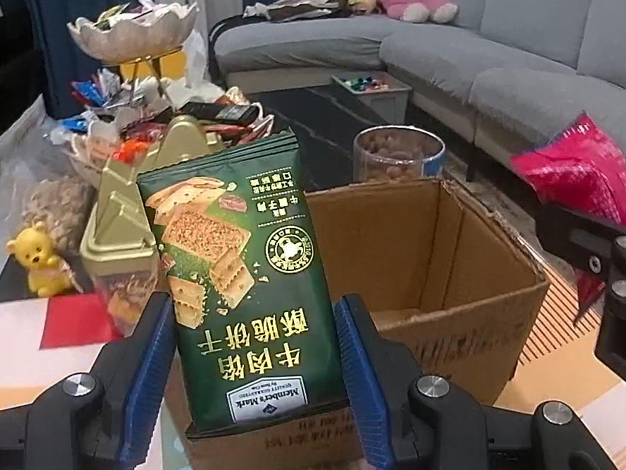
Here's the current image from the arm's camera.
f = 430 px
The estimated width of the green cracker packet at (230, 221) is 4.2 cm.
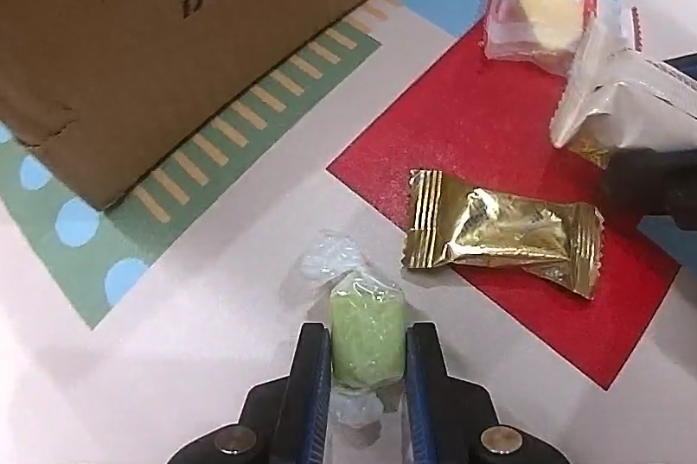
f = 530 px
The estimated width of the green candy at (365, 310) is 1.7 cm.
